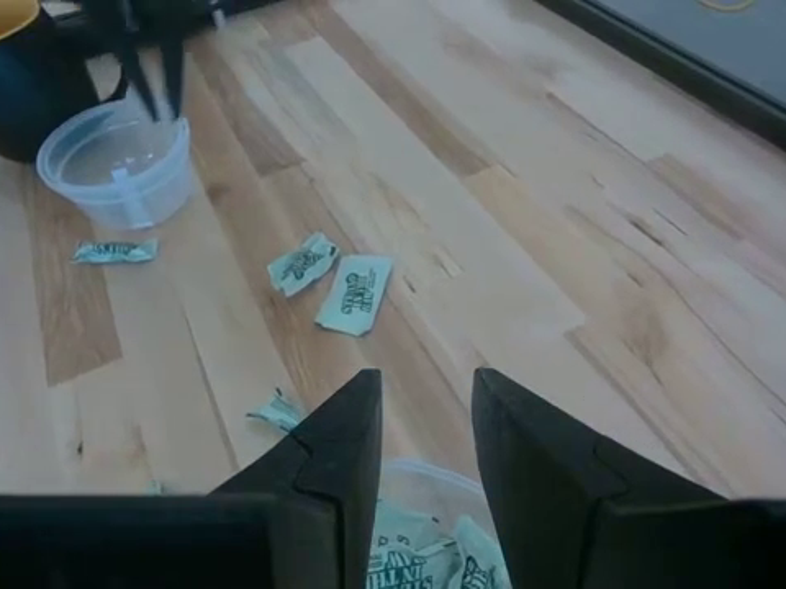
To remove the cup from the shot by discarding one half, left or right, which half goes?
left
Once the photo is flipped left to right, which side of the frame holds the cup, right or left?
right
Moving your eyes downward from the top of the picture, which do you hit first: the cup or the pale green sachet located at (347, 313)?
the cup
